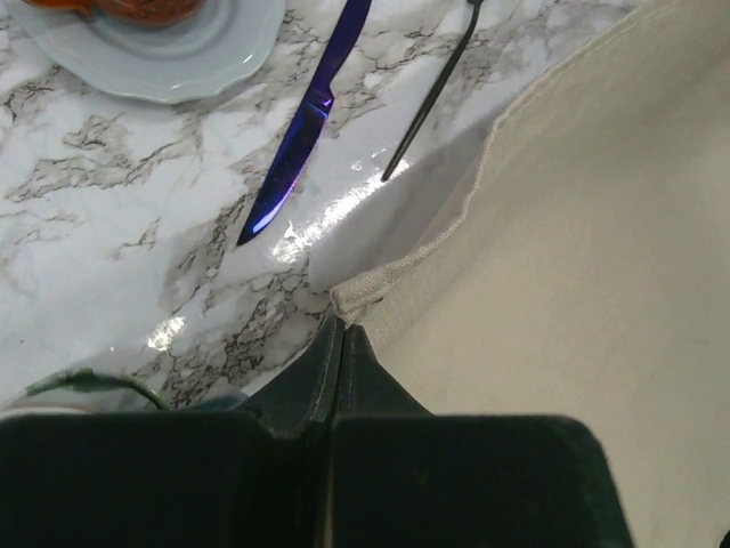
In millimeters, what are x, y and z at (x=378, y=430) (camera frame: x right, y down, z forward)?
(1, 11, 32)

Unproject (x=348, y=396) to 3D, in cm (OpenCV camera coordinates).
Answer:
(-0.4, 2.2, 8.5)

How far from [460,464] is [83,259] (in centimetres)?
27.1

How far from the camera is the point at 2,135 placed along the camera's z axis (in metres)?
0.237

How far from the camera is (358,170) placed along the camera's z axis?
0.303 metres

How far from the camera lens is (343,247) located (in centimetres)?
29.6

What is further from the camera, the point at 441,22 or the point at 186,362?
the point at 441,22

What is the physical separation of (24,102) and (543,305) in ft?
1.173

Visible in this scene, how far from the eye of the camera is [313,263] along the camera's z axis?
28.9 centimetres

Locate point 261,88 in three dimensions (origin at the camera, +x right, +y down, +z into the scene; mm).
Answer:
(-68, -122, 285)

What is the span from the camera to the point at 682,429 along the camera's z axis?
39.5 cm

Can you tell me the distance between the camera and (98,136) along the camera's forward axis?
25.2 cm

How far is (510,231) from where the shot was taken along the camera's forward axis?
1.096 feet

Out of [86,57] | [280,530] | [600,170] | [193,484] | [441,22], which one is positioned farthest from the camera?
[600,170]

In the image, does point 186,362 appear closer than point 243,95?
Yes

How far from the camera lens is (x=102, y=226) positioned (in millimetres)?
249

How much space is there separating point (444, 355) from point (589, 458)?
288 millimetres

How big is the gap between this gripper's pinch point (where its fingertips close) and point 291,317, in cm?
13.9

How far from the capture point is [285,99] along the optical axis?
0.289m

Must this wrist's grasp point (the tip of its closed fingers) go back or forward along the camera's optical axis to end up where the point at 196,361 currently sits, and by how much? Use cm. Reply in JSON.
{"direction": "forward", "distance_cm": 11.2}

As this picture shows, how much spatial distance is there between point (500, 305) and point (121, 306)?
249 mm

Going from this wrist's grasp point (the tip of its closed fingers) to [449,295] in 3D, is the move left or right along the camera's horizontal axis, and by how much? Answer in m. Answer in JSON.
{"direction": "right", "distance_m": 0.065}

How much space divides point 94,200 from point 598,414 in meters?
0.391

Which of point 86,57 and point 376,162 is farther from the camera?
point 376,162

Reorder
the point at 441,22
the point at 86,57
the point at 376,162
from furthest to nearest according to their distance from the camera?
the point at 441,22
the point at 376,162
the point at 86,57

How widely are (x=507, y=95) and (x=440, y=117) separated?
6.5 cm

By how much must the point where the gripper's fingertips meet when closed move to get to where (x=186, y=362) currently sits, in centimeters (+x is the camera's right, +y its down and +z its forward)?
(-9.9, 3.0, 11.0)
